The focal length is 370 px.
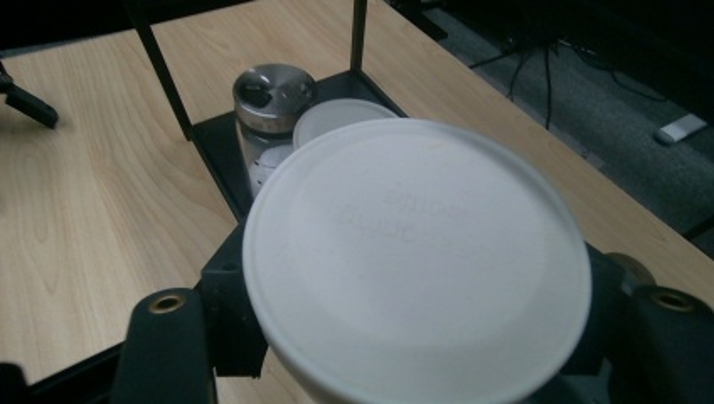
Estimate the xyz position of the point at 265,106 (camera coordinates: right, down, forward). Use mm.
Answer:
(-56, -59, 226)

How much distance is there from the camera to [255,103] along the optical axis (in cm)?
22.6

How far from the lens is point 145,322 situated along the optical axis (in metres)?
0.06

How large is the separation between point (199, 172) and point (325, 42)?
0.25 meters

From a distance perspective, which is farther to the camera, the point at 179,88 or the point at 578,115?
the point at 578,115

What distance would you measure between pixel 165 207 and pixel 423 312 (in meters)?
0.31

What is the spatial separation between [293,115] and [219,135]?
0.16 meters

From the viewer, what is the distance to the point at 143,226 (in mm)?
303

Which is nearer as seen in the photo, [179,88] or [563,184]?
[563,184]

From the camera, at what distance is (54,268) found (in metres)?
0.28

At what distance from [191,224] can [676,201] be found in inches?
59.88

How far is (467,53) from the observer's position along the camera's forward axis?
163.4 centimetres

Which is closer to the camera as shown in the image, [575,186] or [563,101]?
[575,186]

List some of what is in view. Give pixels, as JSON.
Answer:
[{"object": "wide white lid", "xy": [416, 253]}]

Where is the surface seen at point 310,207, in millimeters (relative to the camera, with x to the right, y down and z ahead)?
(-10, 1, 77)

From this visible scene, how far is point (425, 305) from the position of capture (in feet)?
0.21

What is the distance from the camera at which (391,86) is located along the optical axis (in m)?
0.43

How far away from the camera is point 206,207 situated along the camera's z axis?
0.32 metres
